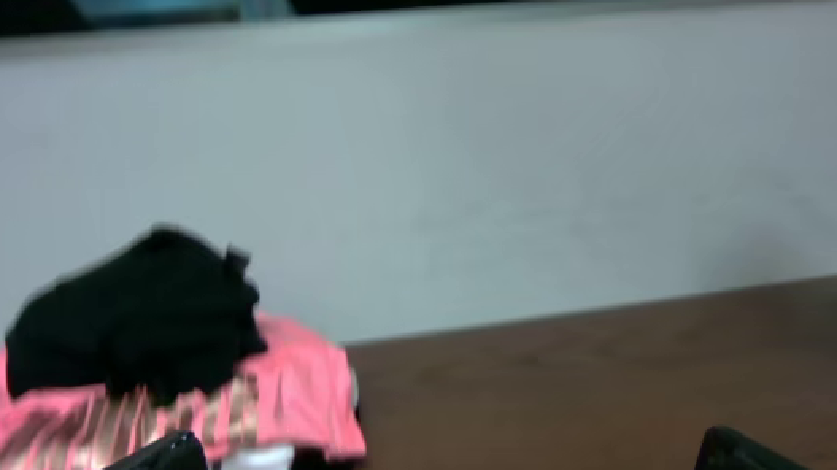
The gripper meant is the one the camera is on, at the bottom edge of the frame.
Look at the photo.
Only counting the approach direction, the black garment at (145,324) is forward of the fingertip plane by 20.7 cm.
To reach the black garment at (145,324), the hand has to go left.
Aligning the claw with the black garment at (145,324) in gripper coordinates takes 18.8 cm to the left and 10.1 cm down.
